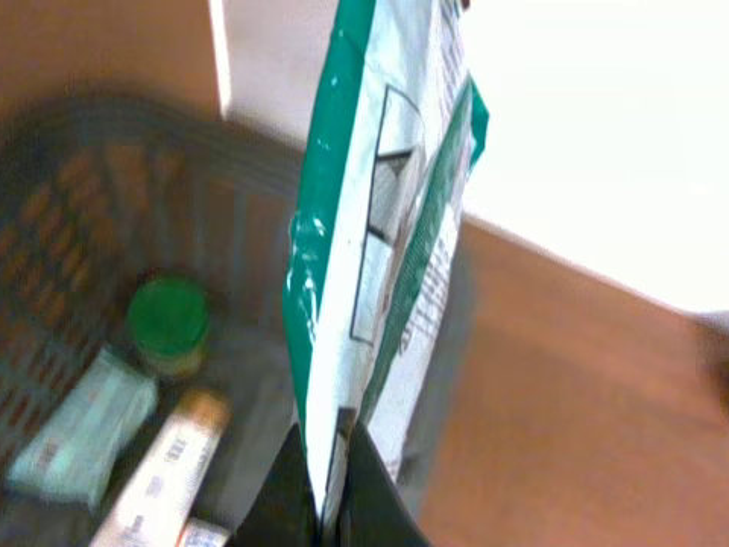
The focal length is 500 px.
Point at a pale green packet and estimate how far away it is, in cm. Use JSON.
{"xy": [59, 471], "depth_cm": 40.1}
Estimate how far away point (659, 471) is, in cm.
55.3
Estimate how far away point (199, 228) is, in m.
0.402
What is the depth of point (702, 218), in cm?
55.4
